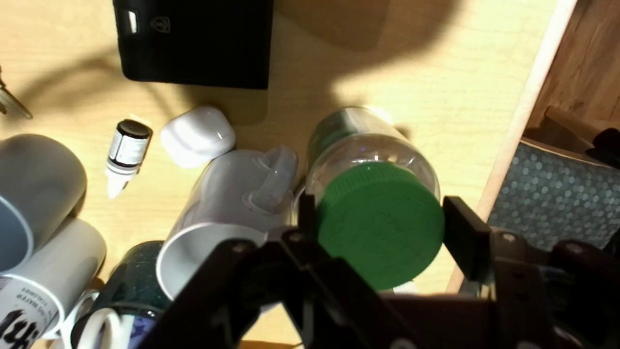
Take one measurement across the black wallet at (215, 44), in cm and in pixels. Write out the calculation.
True size ≈ 10.7 cm
Edges: (118, 44), (270, 44)
Apparent size = 270 - 118 = 152 px
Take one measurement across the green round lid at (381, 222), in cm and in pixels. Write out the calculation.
True size ≈ 5.7 cm
Edges: (330, 182), (431, 261)
Apparent size = sqrt((431 - 330)^2 + (261 - 182)^2) = 128 px
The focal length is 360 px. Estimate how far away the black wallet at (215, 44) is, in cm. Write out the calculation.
Distance from the camera = focal length * true size / apparent size = 360 * 10.7 / 152 = 25.3 cm
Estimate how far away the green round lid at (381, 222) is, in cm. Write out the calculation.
Distance from the camera = focal length * true size / apparent size = 360 * 5.7 / 128 = 16.0 cm
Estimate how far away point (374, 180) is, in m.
0.15
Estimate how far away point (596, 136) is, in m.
0.86
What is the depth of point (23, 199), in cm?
25.4
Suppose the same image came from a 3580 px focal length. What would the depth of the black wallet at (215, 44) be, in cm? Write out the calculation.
Distance from the camera = focal length * true size / apparent size = 3580 * 10.7 / 152 = 252.0 cm
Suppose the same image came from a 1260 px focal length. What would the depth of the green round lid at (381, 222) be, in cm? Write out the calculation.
Distance from the camera = focal length * true size / apparent size = 1260 * 5.7 / 128 = 56.1 cm
